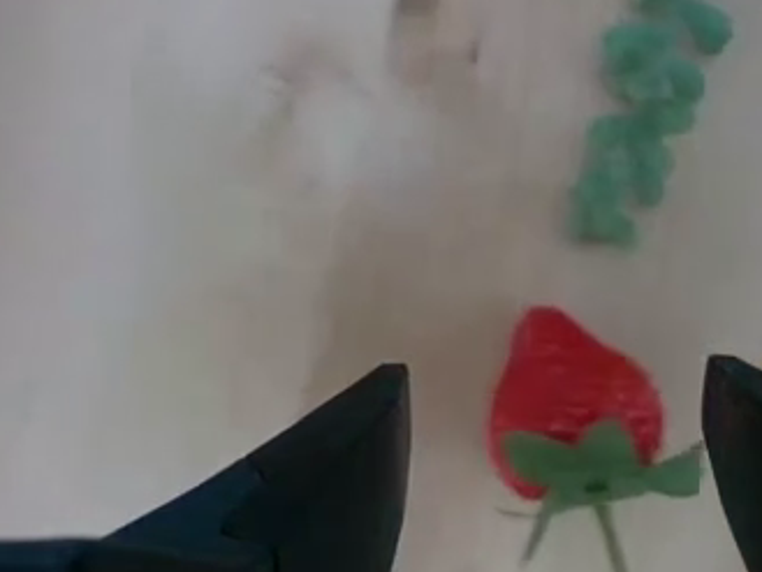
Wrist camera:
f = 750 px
The strawberry at (577, 404) would linger in the frame longest under a pan in which direction, right or left?
Answer:
right
Which way should the gripper drift, right or left, to bump into the beaded green sprig?
Answer:
right
If a scanner read this picture from top to bottom, which of the strawberry at (577, 404) or the beaded green sprig would get scanned last?
Answer:
the strawberry
